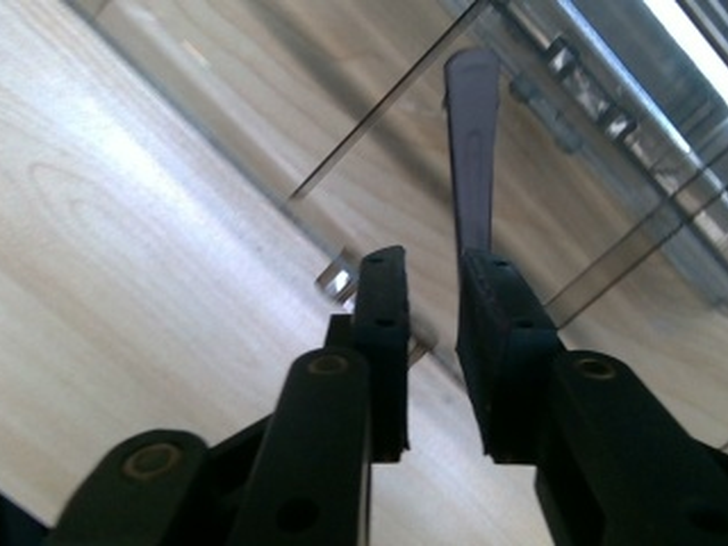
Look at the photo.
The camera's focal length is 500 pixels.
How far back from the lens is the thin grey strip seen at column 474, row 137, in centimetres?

Depth: 10.1 cm.

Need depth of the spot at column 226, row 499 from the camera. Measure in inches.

About 2.4 in from the camera.

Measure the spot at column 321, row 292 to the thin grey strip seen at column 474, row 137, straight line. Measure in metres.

Best guess: 0.126 m.

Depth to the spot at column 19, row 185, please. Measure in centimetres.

The camera is 21.5 cm from the spot at column 19, row 185.

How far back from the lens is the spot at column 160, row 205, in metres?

0.212 m, roughly.

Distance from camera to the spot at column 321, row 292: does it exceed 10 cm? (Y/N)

Y

